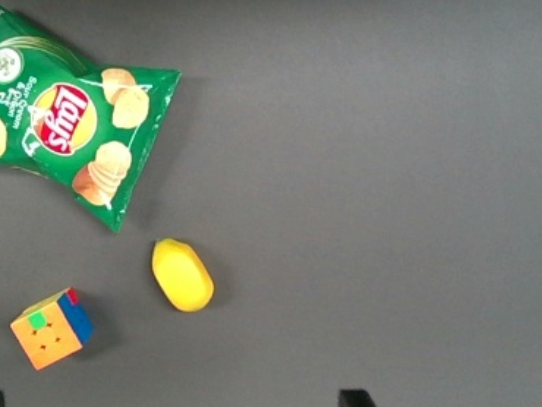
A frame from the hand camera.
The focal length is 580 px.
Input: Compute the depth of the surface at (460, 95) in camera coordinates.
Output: About 59.4 centimeters.
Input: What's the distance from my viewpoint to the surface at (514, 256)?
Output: About 63.1 centimeters.
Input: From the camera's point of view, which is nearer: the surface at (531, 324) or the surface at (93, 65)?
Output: The surface at (93, 65).
